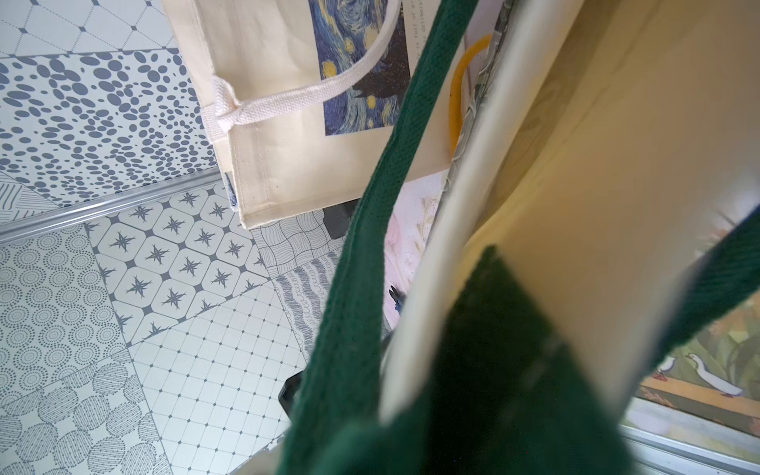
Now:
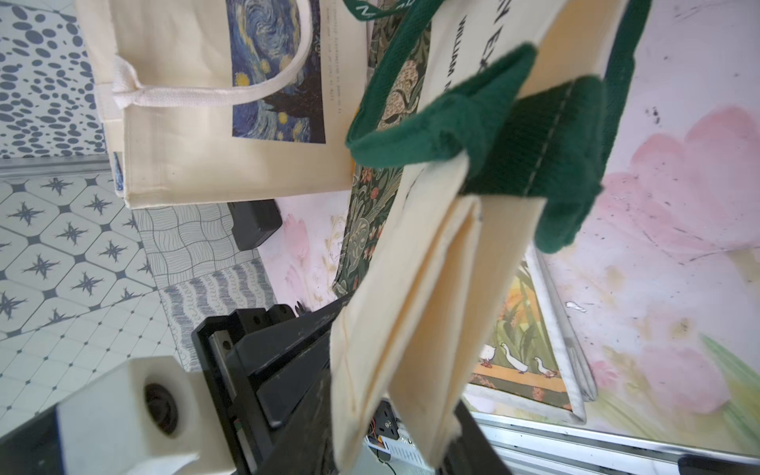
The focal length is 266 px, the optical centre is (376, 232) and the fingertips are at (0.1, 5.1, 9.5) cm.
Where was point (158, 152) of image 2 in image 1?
[262, 168]
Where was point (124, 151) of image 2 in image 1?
[234, 173]
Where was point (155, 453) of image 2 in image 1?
out of view
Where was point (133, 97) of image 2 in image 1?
[234, 117]
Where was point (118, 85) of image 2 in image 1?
[220, 107]
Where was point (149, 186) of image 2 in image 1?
[259, 203]
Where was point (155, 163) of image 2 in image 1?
[260, 180]
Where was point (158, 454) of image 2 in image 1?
out of view
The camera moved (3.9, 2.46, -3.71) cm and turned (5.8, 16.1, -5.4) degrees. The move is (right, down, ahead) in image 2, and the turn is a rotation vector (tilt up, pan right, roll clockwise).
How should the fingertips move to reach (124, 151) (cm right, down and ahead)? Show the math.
Same point in image 1: (234, 173)
Lens distortion: small
Corrected for the turn = (234, 173) rotated by (-5.8, -16.1, 5.4) degrees = (130, 171)
Disparity in y = 171 - 151 = 20 px
Pixels from centre = 171 - 232 = -61 px
Depth = (focal length · move down - pixels from centre · move ahead) / disparity = (266 · 2.46 - (-61) · (-3.71)) / 20 = (654.36 - 226.31) / 20 = 428.05 / 20 = 21.4 cm
Right of the camera ≈ -20.3 cm
Down from the camera ≈ -6.1 cm
Offset = (right, down, depth) - fingertips = (-20.3, -6.1, 21.4) - (0.1, 5.1, 9.5) = (-20.4, -11.2, 11.9) cm
Between the fingers? no
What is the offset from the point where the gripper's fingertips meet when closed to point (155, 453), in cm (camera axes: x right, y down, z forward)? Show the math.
Same point in image 1: out of view, so can't triangulate
Depth by eye ≈ 8.0 cm
Right of the camera ≈ -6.7 cm
Down from the camera ≈ 6.2 cm
Offset = (right, down, depth) - fingertips = (-6.7, 6.2, 8.0) - (0.1, 5.1, 9.5) = (-6.8, 1.1, -1.5) cm
Between the fingers? no
